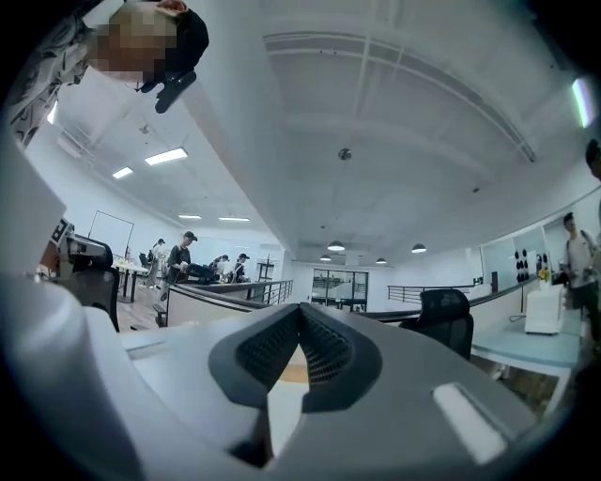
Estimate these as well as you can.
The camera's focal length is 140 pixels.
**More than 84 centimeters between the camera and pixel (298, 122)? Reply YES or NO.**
YES

